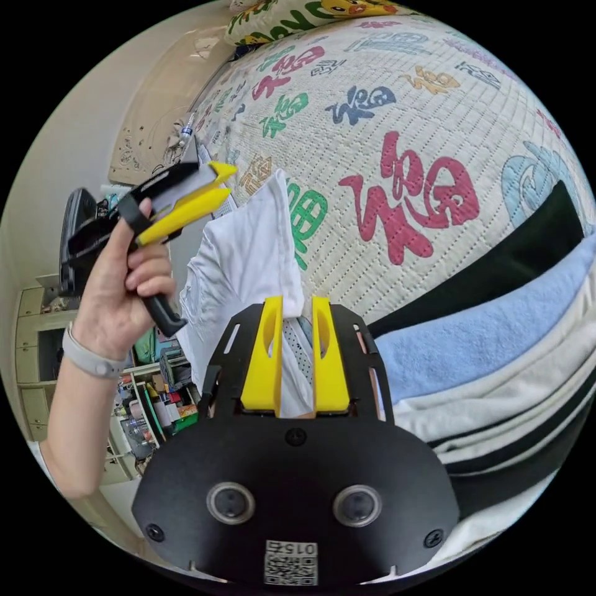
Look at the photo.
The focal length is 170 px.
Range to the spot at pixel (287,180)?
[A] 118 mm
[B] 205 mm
B
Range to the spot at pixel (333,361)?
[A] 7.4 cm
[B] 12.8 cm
A
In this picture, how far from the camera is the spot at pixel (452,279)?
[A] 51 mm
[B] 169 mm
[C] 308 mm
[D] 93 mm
D
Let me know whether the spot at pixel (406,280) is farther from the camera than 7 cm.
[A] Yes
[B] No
A
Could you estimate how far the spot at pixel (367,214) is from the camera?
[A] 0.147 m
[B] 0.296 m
A
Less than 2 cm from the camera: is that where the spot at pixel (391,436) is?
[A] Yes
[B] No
B
